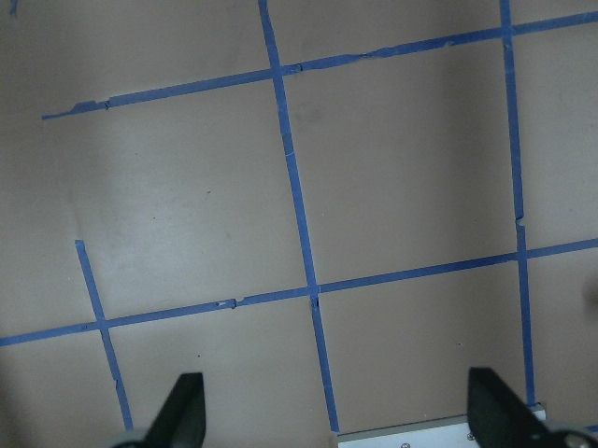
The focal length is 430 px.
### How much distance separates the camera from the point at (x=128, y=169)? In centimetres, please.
46.8 centimetres

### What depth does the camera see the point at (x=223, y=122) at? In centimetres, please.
45.8 centimetres

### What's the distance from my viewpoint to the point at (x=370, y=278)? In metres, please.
0.496 metres

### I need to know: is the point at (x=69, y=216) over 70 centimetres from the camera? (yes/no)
No

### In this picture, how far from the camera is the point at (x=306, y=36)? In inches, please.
17.4 inches

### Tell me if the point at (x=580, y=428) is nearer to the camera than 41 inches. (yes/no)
Yes

